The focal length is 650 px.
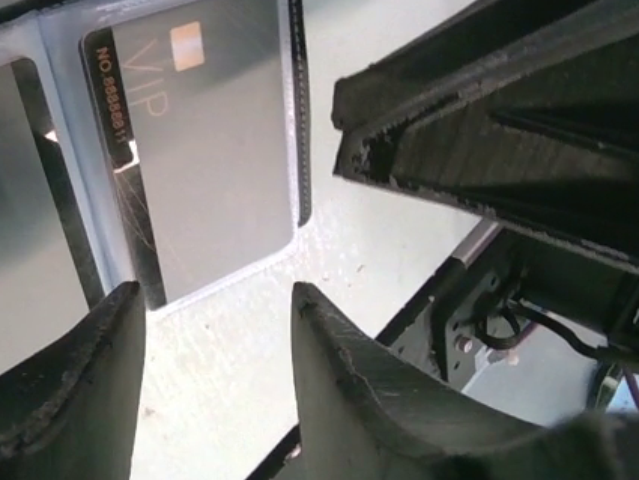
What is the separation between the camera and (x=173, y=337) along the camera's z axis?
8.62 inches

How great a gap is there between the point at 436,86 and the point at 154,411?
0.150 m

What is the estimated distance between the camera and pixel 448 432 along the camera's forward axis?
0.229 feet

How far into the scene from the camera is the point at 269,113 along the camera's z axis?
7.36 inches

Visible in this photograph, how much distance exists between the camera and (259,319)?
25.4 cm

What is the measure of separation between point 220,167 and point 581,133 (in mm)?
90

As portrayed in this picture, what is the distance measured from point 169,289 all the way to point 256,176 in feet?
0.139

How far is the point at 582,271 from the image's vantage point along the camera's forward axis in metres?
0.403

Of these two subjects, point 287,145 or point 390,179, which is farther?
point 287,145

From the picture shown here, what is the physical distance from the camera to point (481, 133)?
15.4cm

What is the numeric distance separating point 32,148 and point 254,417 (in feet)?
0.579

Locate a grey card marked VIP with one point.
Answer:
(214, 148)

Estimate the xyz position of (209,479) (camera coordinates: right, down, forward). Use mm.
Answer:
(-47, 101, 273)

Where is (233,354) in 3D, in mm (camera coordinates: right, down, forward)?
(-34, 44, 250)

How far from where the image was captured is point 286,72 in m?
0.188

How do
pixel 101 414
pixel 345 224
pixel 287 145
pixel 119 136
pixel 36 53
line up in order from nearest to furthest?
pixel 101 414, pixel 36 53, pixel 119 136, pixel 287 145, pixel 345 224

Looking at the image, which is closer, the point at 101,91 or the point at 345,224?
the point at 101,91

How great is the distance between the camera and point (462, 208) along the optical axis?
0.530 feet
